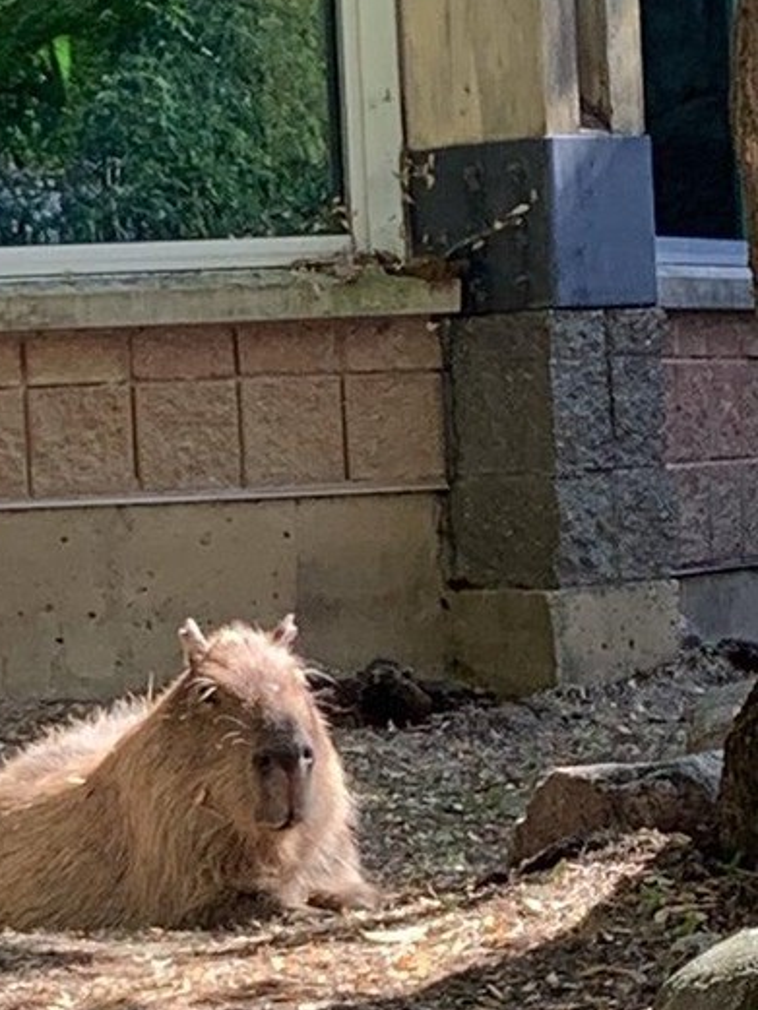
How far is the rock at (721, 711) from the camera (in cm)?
801.6
